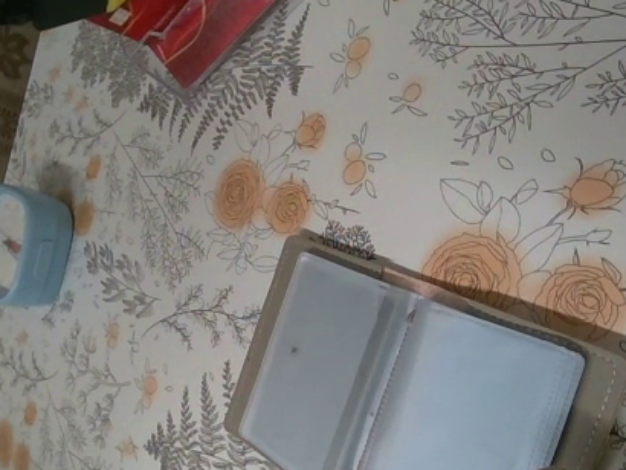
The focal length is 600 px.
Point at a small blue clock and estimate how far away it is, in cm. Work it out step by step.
Position in the image: (19, 247)
Edges: (7, 304), (30, 190)
Apparent size = sqrt((30 - 7)**2 + (304 - 190)**2) = 116 px
True size ~ 8.8 cm
Depth = focal length * true size / apparent size = 600 * 8.8 / 116 = 45.5 cm
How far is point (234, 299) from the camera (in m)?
0.32
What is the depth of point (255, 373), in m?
0.29
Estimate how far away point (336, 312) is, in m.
0.26
